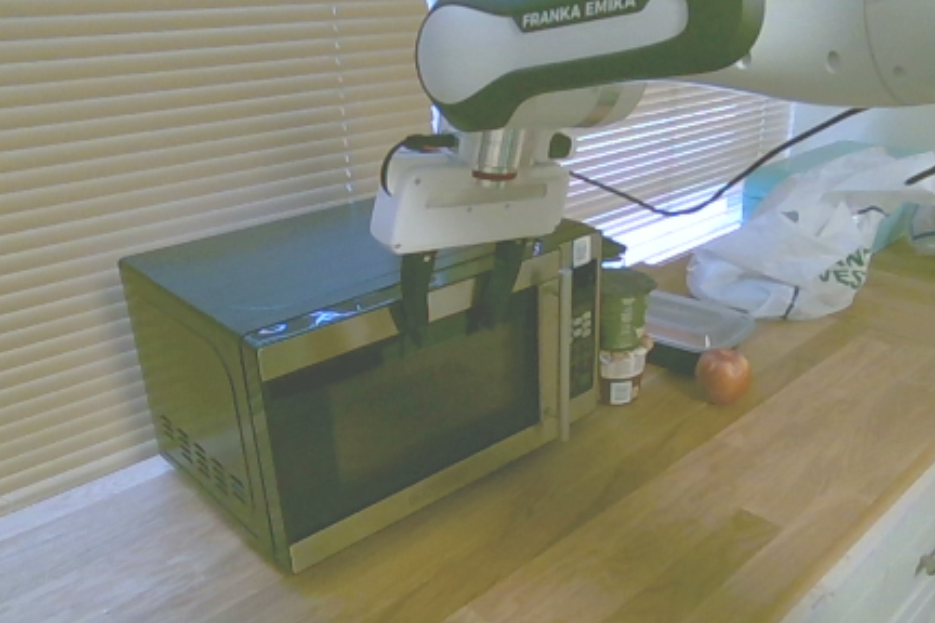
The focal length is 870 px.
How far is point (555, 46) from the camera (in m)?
0.520
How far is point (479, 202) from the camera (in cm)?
75.1
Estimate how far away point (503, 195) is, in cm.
77.0
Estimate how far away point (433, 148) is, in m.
0.707
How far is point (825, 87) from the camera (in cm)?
46.9
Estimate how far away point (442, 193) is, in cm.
72.1
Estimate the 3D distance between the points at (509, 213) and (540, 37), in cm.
26.7
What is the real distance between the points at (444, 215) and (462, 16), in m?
0.204
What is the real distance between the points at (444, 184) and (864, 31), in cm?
36.7
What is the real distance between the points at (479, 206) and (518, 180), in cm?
4.6
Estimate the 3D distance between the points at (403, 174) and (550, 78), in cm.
19.7
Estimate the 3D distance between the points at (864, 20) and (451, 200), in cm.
37.9
